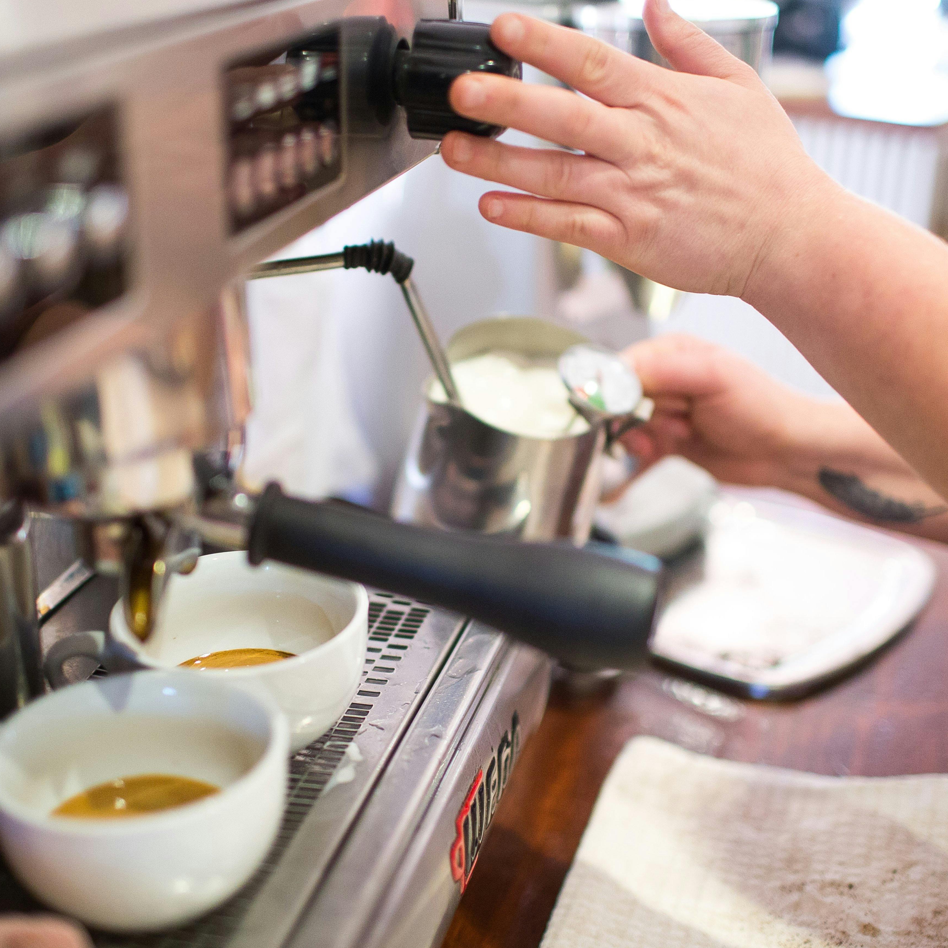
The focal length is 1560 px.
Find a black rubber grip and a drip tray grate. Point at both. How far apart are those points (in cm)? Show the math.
Black rubber grip: pixel (475, 576), depth ~ 46.7 cm
Drip tray grate: pixel (206, 937), depth ~ 47.3 cm
Difference across the image ~ 13.7 cm
Depth difference = 47.3 - 46.7 = 0.6 cm
Distance = sqrt(difference across the image**2 + depth difference**2) = sqrt(13.7**2 + 0.6**2) = 13.7 cm
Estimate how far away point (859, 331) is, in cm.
52.4
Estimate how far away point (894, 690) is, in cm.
83.6
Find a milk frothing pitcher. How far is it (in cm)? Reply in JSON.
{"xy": [499, 457], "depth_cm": 69.4}
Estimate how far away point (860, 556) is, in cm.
98.5
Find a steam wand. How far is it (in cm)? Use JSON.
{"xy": [377, 265], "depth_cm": 59.7}
